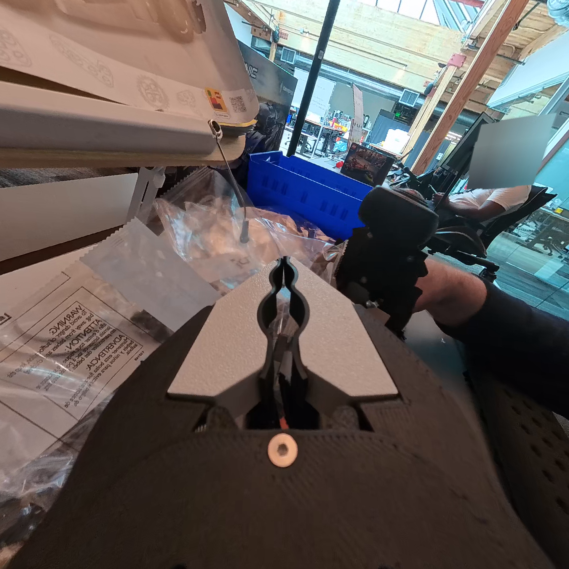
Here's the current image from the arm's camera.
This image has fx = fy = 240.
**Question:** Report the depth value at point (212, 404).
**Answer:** About 0.062 m.

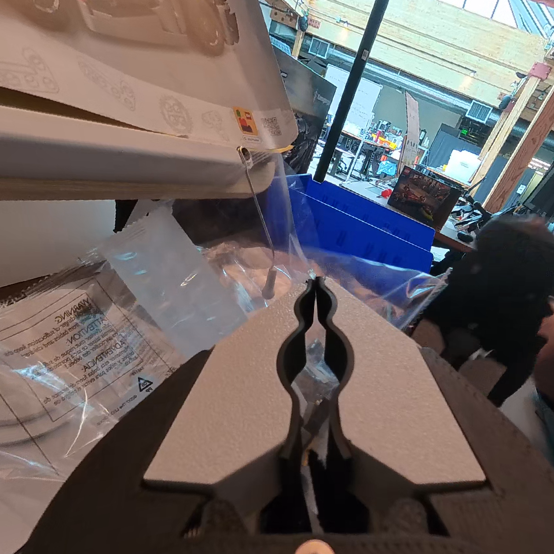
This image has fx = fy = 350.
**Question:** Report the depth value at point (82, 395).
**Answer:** About 0.242 m.

